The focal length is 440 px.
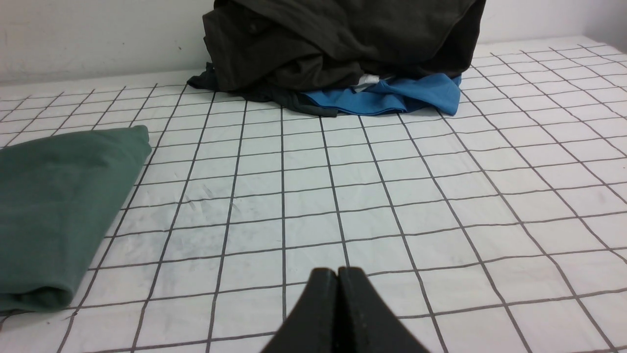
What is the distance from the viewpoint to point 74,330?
0.306 meters

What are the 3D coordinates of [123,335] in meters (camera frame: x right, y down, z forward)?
(-0.134, 0.101, 0.300)

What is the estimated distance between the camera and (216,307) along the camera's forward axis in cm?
31.6

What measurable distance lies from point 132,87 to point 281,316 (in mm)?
524

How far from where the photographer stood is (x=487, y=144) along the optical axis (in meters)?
0.485

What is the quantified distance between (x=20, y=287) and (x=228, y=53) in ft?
1.308

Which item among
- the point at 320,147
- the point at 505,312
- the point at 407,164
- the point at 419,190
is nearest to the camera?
the point at 505,312

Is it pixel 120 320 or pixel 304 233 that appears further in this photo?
pixel 304 233

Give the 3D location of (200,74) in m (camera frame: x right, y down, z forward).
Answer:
(-0.198, -0.178, 0.719)

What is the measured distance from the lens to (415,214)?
0.391 meters

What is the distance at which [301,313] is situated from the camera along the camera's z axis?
9.0 cm

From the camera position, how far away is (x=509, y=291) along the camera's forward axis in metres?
0.314

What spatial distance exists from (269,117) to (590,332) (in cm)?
41.6

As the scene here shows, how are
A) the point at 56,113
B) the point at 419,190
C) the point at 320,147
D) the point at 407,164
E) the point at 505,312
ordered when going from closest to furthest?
1. the point at 505,312
2. the point at 419,190
3. the point at 407,164
4. the point at 320,147
5. the point at 56,113

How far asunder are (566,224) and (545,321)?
4.38 inches

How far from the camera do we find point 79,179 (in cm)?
39.1

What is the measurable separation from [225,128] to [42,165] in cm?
20.4

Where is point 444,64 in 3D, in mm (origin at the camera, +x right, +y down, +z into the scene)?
(159, -157, 585)

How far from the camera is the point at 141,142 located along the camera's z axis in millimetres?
483

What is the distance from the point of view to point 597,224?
0.368m

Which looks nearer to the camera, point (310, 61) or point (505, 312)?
point (505, 312)

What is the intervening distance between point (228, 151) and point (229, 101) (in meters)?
0.144

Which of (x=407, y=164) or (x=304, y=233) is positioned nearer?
(x=304, y=233)
